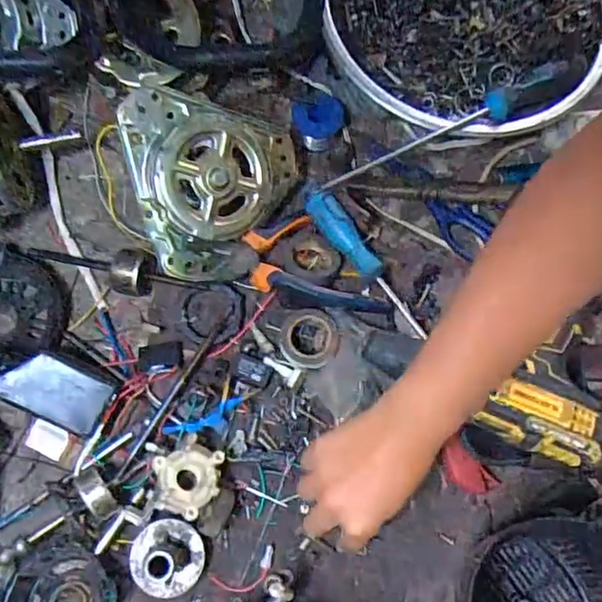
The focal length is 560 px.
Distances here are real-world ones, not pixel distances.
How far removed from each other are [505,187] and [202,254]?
0.301 meters

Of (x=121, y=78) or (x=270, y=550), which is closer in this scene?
(x=270, y=550)

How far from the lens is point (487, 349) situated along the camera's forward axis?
37.3 centimetres

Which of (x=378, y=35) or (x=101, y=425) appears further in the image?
(x=378, y=35)

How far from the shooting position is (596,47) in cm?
54.1

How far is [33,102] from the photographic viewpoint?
1.813 ft

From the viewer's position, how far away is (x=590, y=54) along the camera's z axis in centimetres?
53.9

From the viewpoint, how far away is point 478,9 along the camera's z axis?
568 mm

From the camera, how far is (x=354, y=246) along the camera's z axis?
51.1 centimetres

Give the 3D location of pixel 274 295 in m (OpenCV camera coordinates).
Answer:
(-0.025, -0.005, 0.516)

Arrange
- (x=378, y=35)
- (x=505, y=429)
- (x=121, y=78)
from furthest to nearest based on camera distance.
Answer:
1. (x=378, y=35)
2. (x=121, y=78)
3. (x=505, y=429)

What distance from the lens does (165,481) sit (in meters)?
0.428

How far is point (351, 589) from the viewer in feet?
1.513

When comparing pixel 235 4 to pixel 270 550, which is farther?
pixel 235 4

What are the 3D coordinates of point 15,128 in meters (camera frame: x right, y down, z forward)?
(-0.265, -0.160, 0.515)

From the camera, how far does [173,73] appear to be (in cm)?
51.8

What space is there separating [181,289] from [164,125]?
14.6 cm

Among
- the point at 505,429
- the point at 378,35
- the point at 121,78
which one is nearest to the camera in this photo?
the point at 505,429

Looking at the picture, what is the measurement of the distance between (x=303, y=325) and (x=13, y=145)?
312mm

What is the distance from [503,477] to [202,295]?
1.031 ft

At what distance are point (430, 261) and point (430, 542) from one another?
0.256 meters

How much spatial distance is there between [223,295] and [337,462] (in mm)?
198

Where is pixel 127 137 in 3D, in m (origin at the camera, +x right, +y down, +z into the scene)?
(-0.146, -0.138, 0.470)
